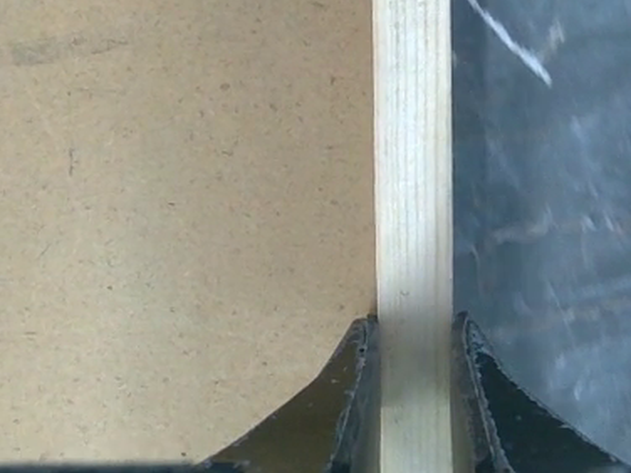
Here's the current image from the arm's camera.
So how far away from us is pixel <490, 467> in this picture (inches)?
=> 2.9in
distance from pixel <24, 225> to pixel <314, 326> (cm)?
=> 6.4cm
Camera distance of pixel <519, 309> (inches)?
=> 6.3in
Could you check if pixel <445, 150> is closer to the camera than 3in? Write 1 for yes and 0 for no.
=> 0
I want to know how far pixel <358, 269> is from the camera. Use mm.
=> 159mm
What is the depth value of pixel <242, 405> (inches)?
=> 6.5in
